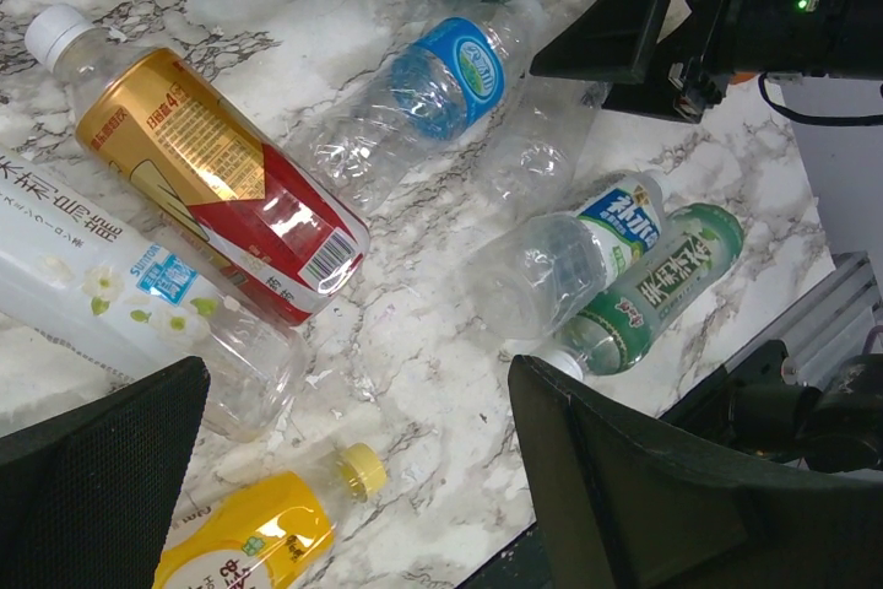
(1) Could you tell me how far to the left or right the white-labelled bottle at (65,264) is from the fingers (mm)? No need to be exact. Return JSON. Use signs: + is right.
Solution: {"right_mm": -123}
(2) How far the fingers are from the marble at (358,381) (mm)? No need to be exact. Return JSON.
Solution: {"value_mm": 194}
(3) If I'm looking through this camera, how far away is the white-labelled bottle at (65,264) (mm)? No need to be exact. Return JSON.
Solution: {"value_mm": 218}
